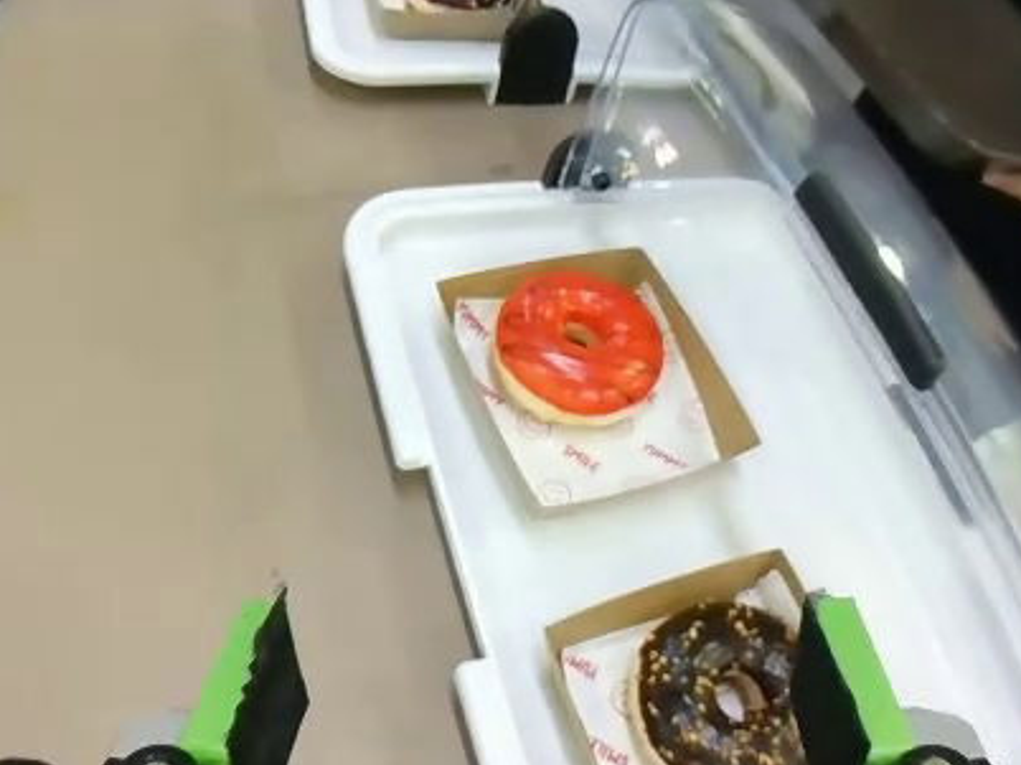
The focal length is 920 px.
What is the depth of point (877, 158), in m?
0.399
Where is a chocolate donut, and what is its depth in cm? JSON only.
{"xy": [714, 646], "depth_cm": 38.7}
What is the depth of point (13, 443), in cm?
41.2
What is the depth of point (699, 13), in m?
0.415
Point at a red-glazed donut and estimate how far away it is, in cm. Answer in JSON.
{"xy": [580, 341], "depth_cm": 49.7}
